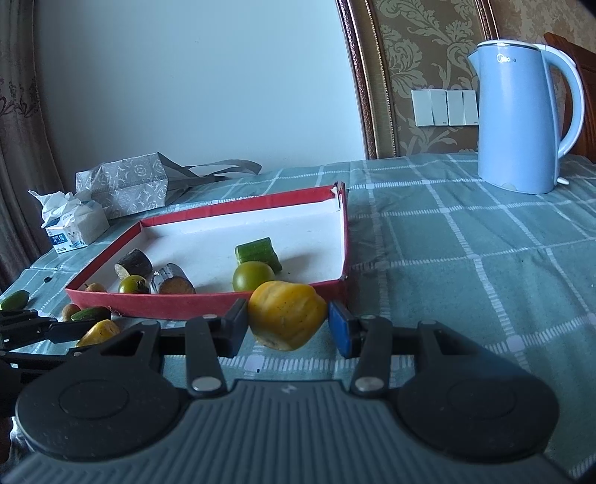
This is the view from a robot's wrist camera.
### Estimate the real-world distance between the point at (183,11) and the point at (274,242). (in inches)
30.6 inches

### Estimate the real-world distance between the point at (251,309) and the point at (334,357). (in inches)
2.8 inches

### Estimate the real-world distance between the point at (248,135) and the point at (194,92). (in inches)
8.4 inches

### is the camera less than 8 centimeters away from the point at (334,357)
no

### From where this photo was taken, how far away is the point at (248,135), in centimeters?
72.8 centimeters

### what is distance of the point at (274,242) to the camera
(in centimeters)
30.7 centimeters

